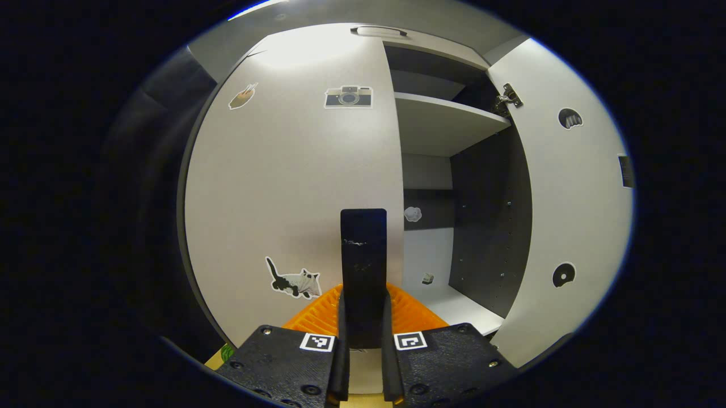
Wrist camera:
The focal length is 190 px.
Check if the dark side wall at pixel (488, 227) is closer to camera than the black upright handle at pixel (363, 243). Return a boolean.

false

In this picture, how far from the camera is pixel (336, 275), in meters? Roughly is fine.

I'd say 0.15 m.

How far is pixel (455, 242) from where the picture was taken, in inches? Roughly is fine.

Close to 18 in.

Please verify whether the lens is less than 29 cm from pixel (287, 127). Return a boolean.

true

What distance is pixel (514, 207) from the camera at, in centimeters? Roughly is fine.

24 cm or so.

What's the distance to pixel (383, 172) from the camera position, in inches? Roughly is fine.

Its depth is about 6 in.

